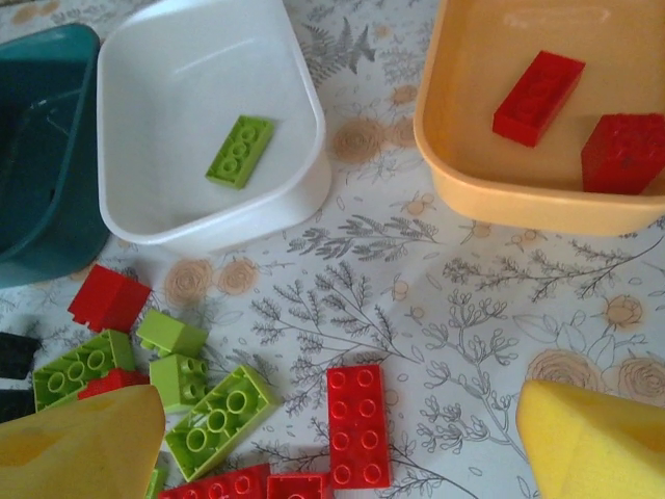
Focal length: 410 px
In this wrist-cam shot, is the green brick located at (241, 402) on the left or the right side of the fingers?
left

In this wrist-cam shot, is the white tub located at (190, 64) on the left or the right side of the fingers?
left

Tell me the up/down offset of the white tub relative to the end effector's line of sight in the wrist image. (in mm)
68 up

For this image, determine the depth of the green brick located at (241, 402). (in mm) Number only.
251

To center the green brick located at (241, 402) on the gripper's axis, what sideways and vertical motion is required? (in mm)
59 left, then 121 down

